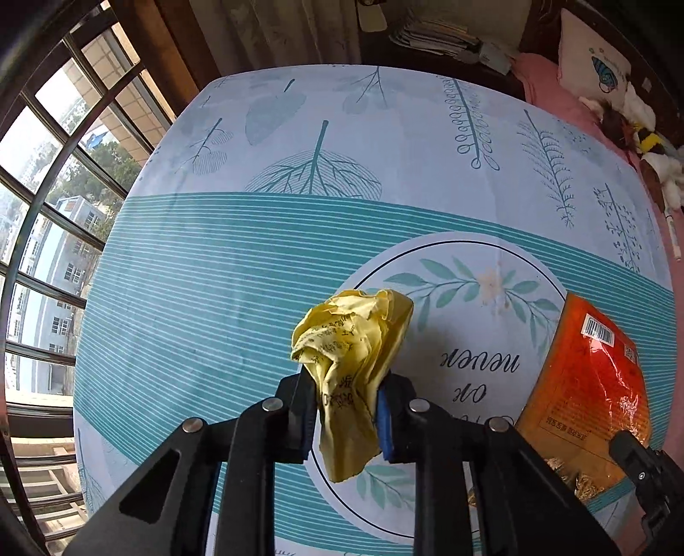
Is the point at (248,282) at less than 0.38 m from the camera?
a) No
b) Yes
b
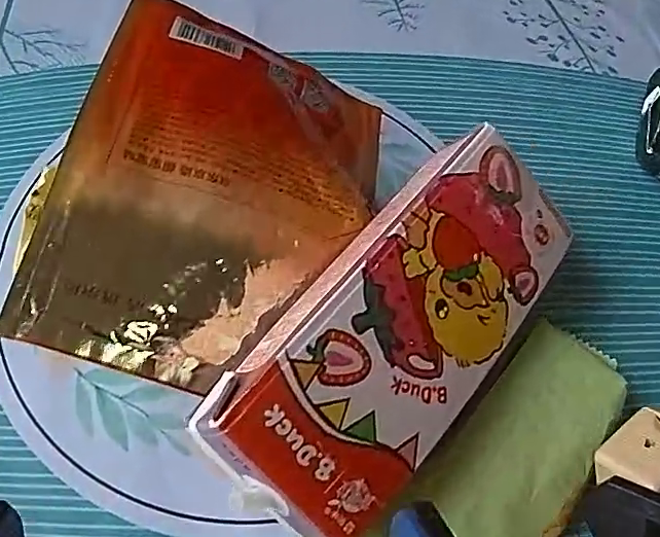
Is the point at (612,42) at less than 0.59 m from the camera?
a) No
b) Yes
b
